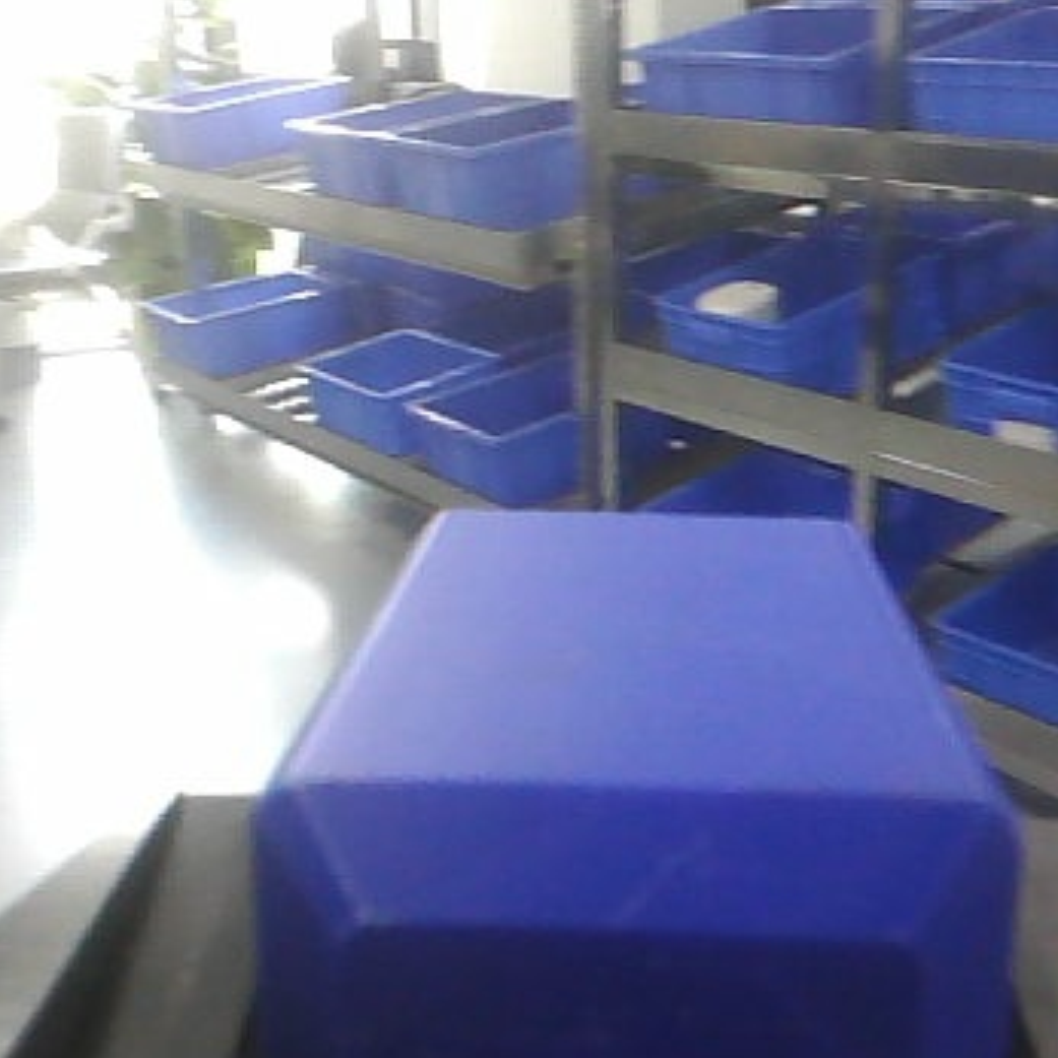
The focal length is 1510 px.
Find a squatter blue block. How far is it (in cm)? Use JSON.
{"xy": [638, 830], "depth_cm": 8.1}
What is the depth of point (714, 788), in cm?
8.3
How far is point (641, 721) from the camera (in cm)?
9.0
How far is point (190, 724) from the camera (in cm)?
250.2
